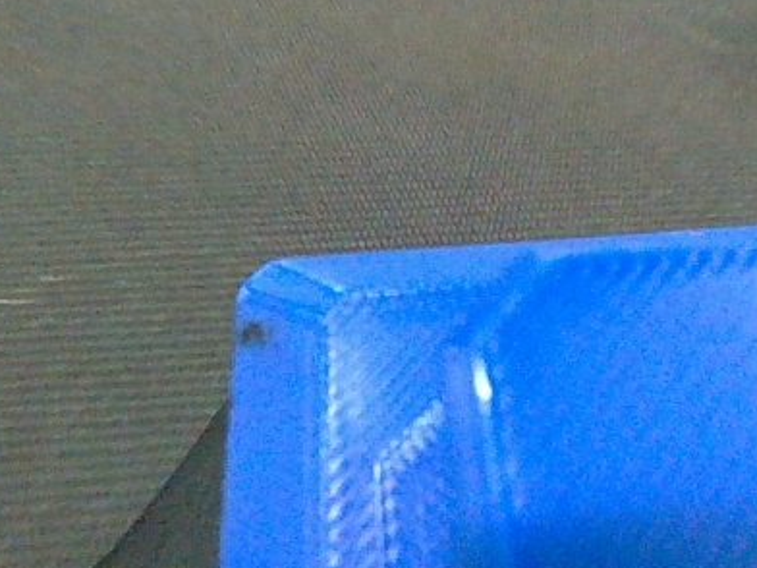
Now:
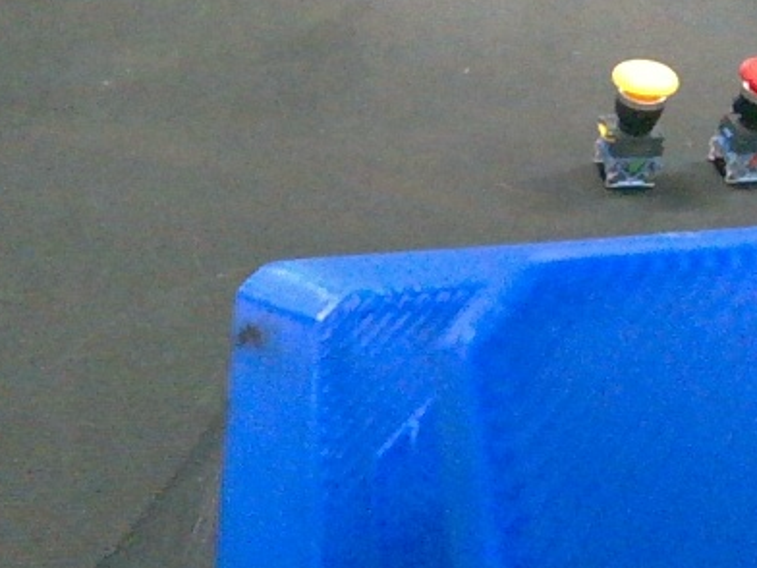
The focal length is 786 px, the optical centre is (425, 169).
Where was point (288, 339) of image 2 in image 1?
on the gripper
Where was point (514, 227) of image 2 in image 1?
[743, 143]
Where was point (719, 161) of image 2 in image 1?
out of view
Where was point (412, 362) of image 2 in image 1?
moved
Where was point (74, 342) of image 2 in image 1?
out of view
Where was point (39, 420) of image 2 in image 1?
out of view
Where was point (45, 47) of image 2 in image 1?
out of view
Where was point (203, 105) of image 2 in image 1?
out of view
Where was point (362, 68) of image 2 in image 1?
out of view
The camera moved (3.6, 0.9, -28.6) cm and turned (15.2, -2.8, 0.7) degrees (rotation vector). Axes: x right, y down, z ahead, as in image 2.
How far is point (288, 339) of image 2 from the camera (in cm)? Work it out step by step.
Match in image 1: it moves with the camera, so can't triangulate
Depth by eye ≈ 7.4 cm
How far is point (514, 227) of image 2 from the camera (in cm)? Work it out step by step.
Match in image 1: (743, 143)
Lens distortion: small
With the camera's turn undone = (743, 143) rotated by (-15.2, 2.8, -0.7) degrees = (799, 352)
Parallax in x = 799 - 514 = 285 px
Pixels from centre = 799 - 425 = 374 px
Depth = (focal length · move right - pixels from centre · move ahead) / parallax = (786 · 3.6 - 374 · (-28.6)) / 285 = (2829.6 - (-10696.4)) / 285 = 13526 / 285 = 47.5 cm
